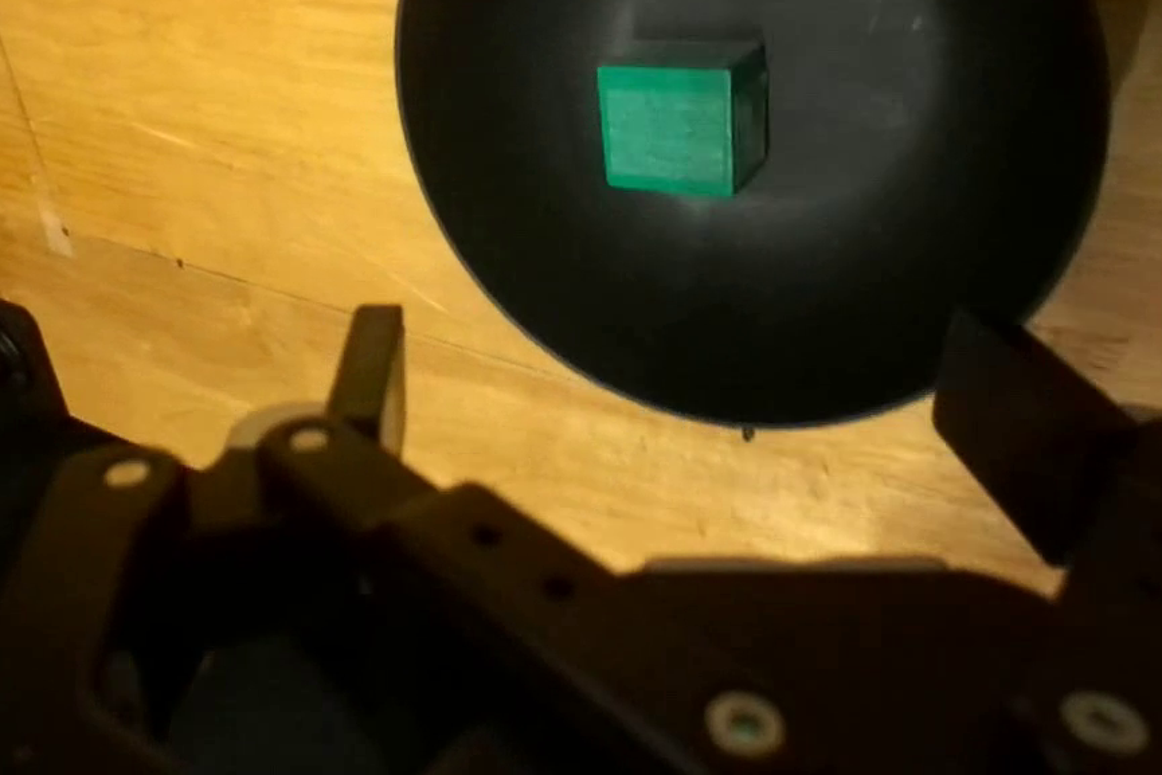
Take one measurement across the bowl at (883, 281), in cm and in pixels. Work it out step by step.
Real size ~ 18.2 cm
Edge pixels: (402, 118), (1108, 118)
Size in pixels = 1108 - 402 = 706 px
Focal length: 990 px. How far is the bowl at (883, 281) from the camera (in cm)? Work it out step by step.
Distance = focal length * real size / size in pixels = 990 * 18.2 / 706 = 25.5 cm
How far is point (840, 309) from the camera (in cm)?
28.3
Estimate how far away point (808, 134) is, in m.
0.293
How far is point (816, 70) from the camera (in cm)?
28.3
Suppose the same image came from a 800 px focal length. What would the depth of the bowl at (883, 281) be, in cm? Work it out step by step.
Distance = focal length * real size / size in pixels = 800 * 18.2 / 706 = 20.6 cm
